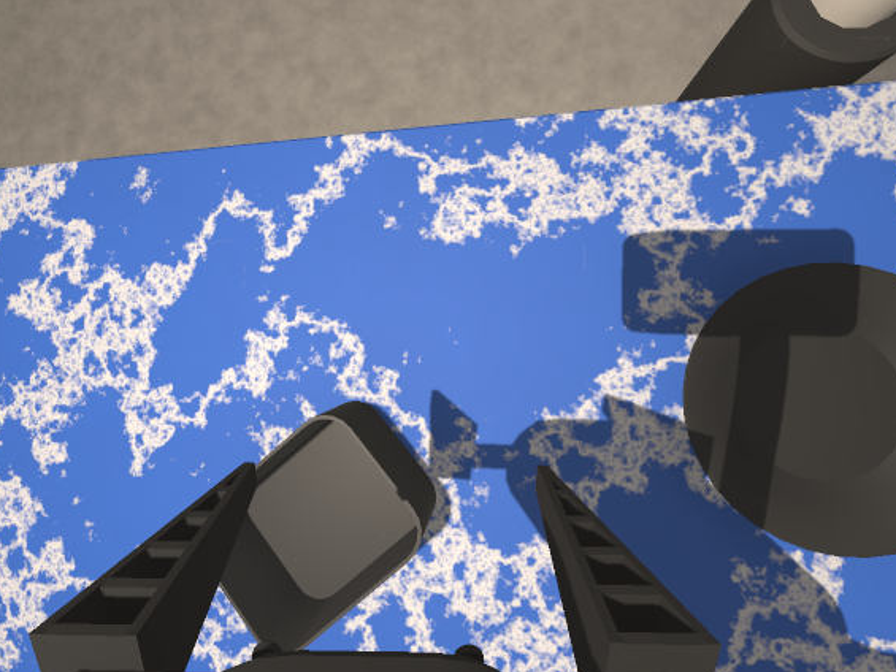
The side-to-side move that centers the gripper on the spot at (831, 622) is 243 mm right.
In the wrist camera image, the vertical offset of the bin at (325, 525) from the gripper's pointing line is 155 mm down.
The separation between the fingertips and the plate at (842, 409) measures 291 mm.
